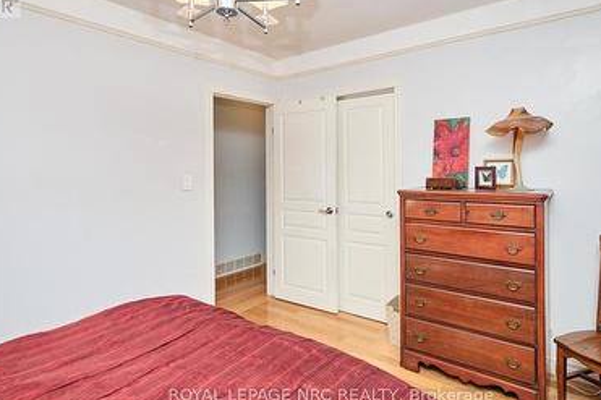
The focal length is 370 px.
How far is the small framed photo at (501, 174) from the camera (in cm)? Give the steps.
Endpoints: (483, 164), (514, 164)
Physical span ≈ 21.8 cm
Span in pixels = 514 − 483 = 31 px
Distance from the camera = focal length × physical span / span in pixels = 370 × 21.8 / 31 = 260.2 cm
